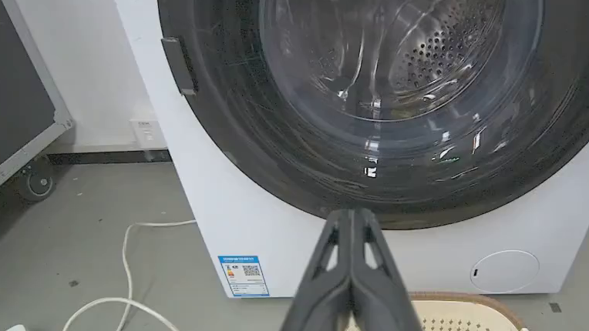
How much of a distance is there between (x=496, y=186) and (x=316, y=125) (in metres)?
0.241

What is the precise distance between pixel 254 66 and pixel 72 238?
30.62 inches

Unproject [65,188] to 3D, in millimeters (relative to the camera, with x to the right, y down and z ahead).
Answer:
(-654, 72, 1196)

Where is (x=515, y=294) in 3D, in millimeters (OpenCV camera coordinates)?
(405, 239, 623)

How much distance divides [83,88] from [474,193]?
1.095m

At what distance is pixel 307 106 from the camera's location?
19.40 inches

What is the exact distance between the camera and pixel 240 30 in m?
0.436

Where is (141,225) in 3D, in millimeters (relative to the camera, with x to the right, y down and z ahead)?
(-372, 150, 986)

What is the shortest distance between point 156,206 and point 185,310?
381 mm

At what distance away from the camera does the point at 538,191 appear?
0.469m

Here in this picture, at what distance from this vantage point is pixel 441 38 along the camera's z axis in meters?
0.433

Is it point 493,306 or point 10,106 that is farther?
point 10,106

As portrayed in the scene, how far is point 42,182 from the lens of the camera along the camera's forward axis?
46.08 inches

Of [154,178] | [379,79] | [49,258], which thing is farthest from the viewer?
[154,178]

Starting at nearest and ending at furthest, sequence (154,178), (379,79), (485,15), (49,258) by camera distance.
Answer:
(485,15)
(379,79)
(49,258)
(154,178)

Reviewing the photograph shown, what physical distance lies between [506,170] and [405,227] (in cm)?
14.8

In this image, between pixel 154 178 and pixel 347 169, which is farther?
pixel 154 178

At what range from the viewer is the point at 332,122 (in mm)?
506

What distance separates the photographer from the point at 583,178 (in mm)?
447

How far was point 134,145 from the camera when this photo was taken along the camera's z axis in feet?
4.031

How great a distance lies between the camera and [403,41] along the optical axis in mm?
446

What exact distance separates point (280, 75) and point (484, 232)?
36.8cm
